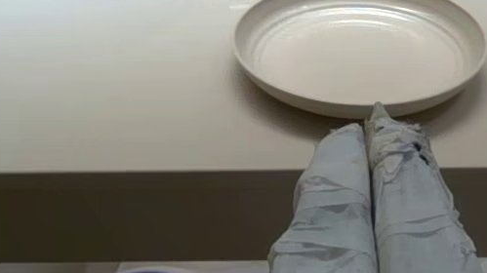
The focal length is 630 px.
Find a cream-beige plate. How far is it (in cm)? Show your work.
Pixel: (349, 43)
Opposite edges: (235, 48), (485, 48)
Span in the image = 485 - 235 = 250 px
Actual span ≈ 19.5 cm
Distance from the camera = focal length · actual span / span in the image = 630 · 19.5 / 250 = 49.1 cm
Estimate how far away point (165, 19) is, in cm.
55.4
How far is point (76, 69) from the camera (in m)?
0.496
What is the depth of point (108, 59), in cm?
50.5
